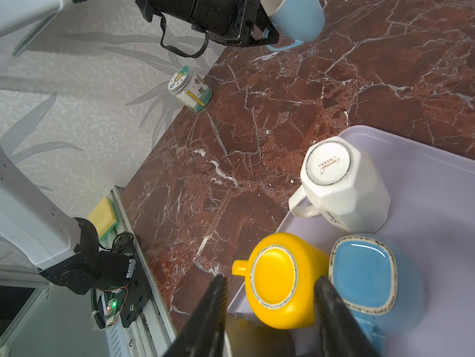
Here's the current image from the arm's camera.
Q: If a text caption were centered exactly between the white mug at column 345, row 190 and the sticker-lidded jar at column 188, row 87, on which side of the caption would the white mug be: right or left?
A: Right
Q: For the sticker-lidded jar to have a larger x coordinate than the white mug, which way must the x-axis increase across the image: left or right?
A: Left
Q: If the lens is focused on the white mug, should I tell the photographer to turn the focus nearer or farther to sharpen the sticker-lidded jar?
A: Farther
